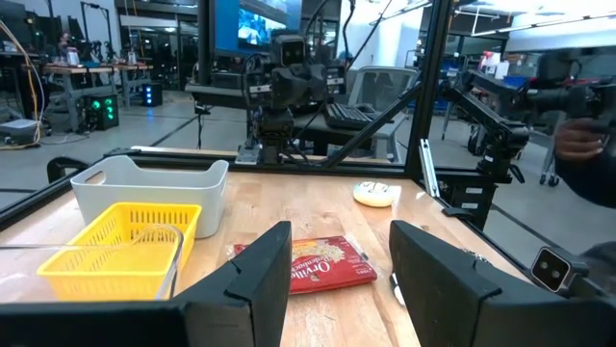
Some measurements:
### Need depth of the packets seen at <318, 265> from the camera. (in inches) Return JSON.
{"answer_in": 14.8}

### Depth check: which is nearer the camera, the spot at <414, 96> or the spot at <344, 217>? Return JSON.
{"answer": "spot at <344, 217>"}

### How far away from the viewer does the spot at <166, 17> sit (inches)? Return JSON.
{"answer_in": 185.4}

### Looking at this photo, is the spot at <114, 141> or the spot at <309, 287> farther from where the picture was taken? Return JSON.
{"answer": "spot at <114, 141>"}

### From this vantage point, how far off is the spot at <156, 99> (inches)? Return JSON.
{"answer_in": 204.5}

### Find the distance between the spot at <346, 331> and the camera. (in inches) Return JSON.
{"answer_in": 12.3}

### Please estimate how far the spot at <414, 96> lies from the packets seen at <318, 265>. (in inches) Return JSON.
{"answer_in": 20.4}

